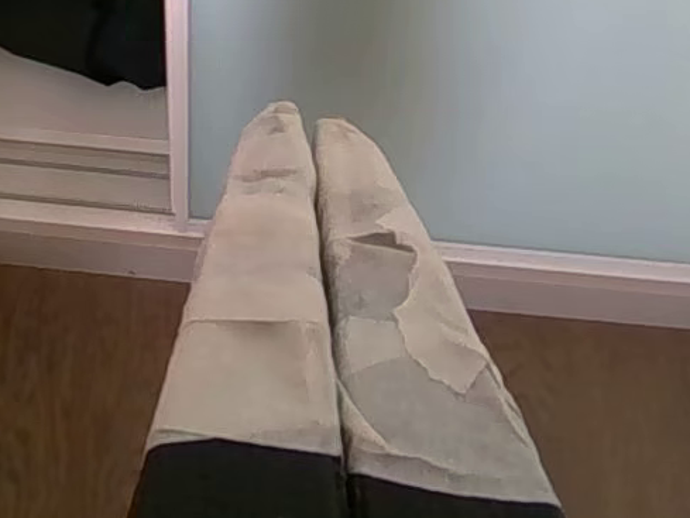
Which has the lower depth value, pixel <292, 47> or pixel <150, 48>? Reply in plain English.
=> Pixel <292, 47> is closer to the camera.
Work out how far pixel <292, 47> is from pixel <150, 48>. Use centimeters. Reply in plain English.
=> Just about 23.4cm.
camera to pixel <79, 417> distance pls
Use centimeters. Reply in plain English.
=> Approximately 76.8cm.
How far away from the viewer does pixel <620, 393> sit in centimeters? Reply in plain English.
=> 88.6cm, roughly.
